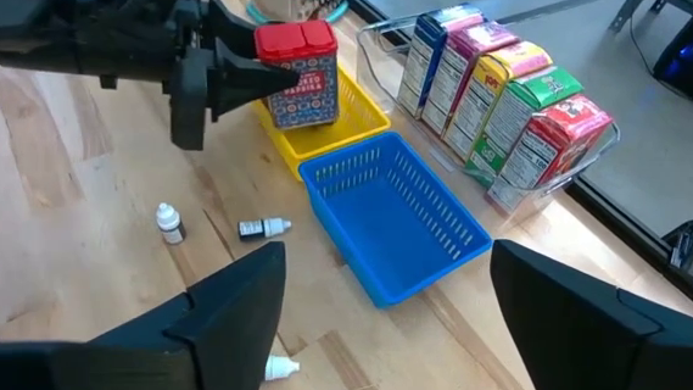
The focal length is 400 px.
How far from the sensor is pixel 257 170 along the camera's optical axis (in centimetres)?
42.7

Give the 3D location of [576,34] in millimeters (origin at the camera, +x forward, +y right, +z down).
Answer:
(2523, 1514, -1052)

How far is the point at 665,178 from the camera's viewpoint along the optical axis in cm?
179.0

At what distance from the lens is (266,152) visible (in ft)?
1.455

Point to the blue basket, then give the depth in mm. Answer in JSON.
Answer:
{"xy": [392, 221], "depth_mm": 402}

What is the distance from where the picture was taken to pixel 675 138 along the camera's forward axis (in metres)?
1.984

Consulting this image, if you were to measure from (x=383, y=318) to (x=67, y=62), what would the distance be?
1.000 feet

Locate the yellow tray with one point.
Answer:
(342, 132)

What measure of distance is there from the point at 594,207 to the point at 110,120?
0.553 metres

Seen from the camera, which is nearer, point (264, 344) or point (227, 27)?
point (264, 344)

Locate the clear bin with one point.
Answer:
[497, 99]

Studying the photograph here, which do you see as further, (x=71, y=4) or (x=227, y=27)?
(x=227, y=27)

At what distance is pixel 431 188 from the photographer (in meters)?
0.376

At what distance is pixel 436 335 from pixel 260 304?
0.287 metres

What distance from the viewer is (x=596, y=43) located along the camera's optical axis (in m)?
2.485

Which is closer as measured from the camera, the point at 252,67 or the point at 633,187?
the point at 252,67

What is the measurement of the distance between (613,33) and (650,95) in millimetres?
654

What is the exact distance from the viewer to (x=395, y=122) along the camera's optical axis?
498 millimetres

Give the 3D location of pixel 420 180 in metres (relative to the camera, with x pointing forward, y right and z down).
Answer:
(0.387, 0.073, -0.014)

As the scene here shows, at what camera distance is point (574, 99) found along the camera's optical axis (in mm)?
354
